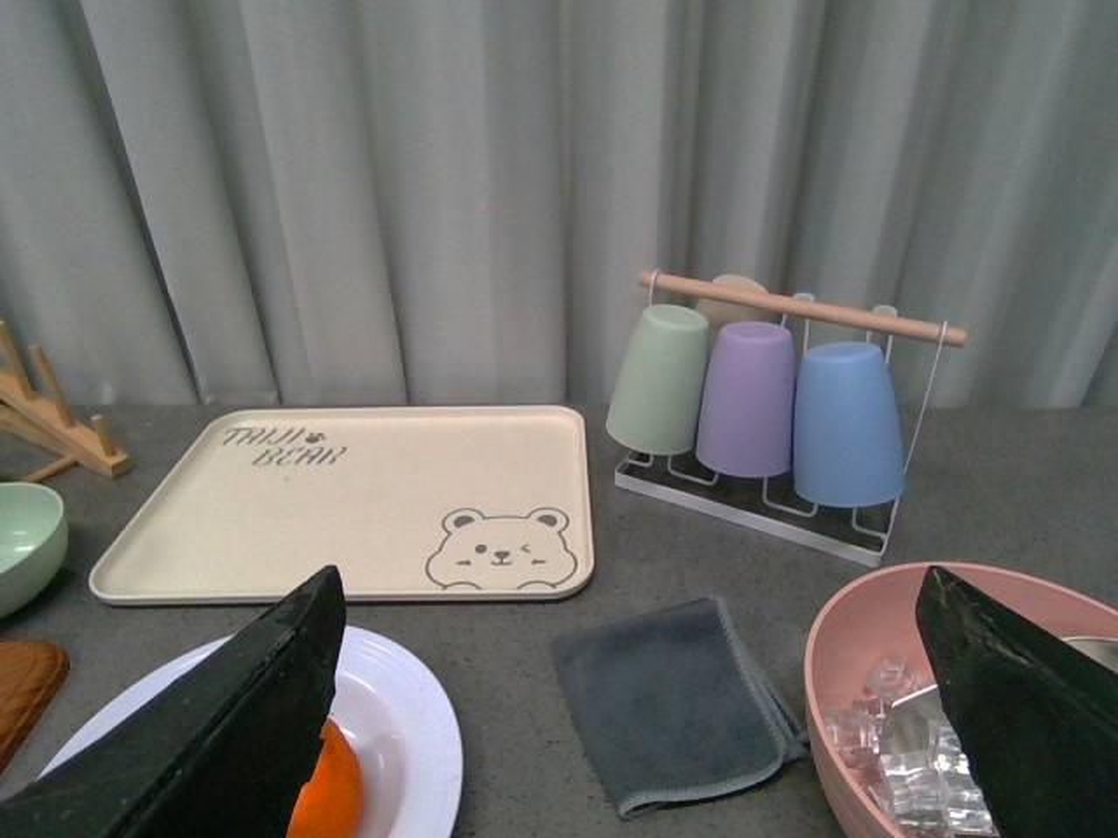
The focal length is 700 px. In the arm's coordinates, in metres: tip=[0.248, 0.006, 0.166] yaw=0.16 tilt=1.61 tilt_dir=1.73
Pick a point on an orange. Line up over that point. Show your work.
Orange: at (327, 807)
Where the gripper would land: below the picture
Error right in the picture ≈ -0.126 m
Error up in the picture ≈ 0.128 m
Picture right, in the arm's axes = (cos(yaw), sin(yaw)) = (cos(0.16), sin(0.16)) = (0.987, 0.159)
Picture up, in the arm's axes = (-sin(yaw), cos(yaw)) = (-0.159, 0.987)
Move = error right × picture right + error up × picture up = -0.126 × (0.987, 0.159) + 0.128 × (-0.159, 0.987) = (-0.145, 0.106) m
New position = tip + move = (0.248, 0.006) + (-0.145, 0.106) = (0.103, 0.112) m
Length of the move = √((-0.145)² + 0.106²) = 0.180 m
Already lined up (within 0.02 m)? 0.180 ≥ 0.02, so no
